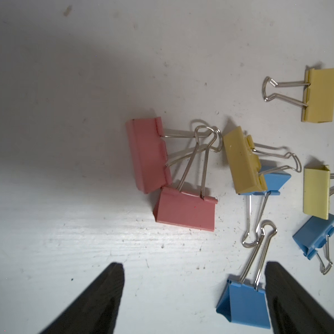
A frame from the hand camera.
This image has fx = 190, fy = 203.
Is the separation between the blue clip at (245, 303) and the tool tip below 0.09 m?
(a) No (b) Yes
a
